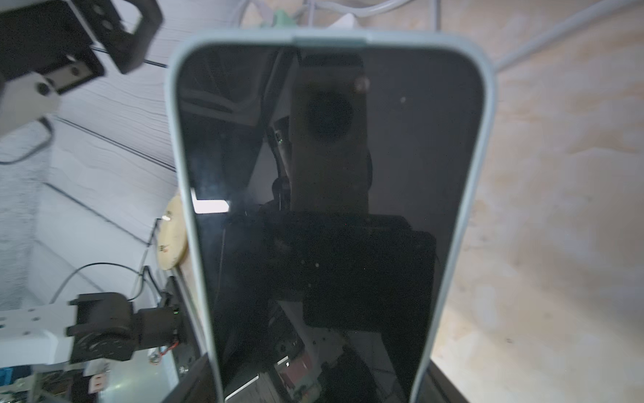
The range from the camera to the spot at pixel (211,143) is six centimetres.
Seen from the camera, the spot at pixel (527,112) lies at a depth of seventeen centimetres.
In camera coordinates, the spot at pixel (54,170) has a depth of forty-seven centimetres.
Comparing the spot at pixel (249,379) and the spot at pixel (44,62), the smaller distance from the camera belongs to the spot at pixel (249,379).
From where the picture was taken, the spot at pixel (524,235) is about sixteen centimetres away.
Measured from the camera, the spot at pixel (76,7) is sixteen centimetres away.
